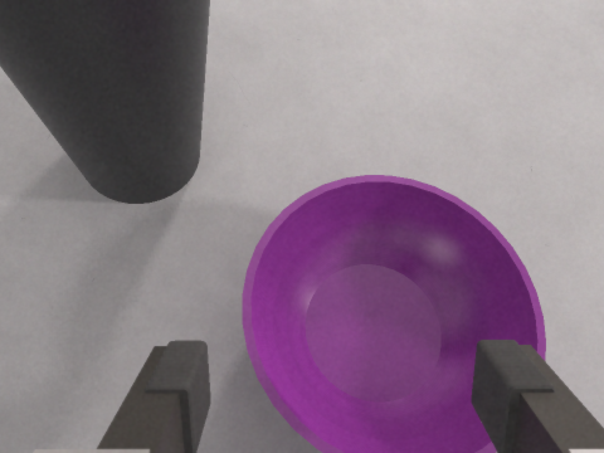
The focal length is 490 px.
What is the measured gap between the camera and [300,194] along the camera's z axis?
22.0 cm

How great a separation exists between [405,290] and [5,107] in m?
0.20

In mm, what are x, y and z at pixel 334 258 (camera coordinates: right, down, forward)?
(13, 13, 201)

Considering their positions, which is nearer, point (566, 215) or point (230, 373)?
point (230, 373)

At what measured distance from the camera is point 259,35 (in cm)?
25.9

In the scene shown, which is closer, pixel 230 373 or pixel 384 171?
pixel 230 373

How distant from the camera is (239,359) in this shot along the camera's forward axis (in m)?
0.19

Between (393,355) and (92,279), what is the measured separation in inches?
4.76

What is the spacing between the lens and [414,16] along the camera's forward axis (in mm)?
280

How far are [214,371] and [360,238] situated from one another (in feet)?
0.25

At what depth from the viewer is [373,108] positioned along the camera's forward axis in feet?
0.81

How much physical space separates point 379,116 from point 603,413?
159 mm

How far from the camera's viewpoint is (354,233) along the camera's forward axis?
20.1cm

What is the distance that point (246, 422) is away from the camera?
176mm

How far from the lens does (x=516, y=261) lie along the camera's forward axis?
179mm

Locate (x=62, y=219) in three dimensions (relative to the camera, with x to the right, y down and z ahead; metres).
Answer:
(-0.099, -0.003, 0.201)
